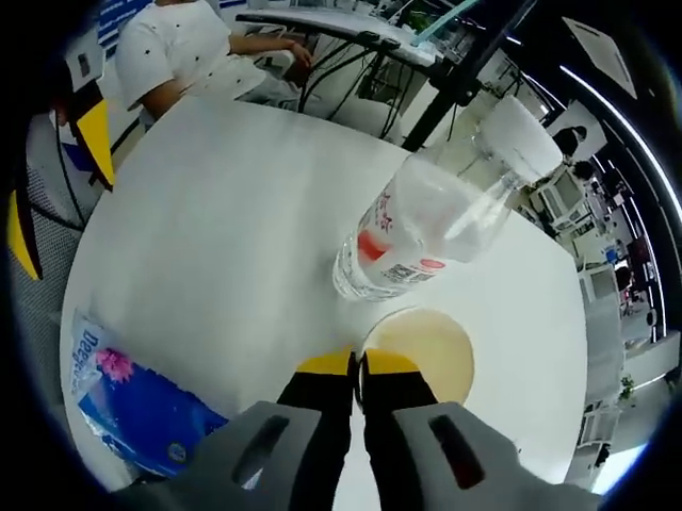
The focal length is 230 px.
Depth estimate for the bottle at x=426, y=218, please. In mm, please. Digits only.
86
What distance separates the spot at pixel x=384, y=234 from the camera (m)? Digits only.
0.106
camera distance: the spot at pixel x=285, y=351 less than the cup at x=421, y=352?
nope
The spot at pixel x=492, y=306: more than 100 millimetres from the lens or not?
yep
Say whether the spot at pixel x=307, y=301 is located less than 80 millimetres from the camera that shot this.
nope
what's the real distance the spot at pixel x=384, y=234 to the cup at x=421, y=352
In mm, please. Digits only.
75
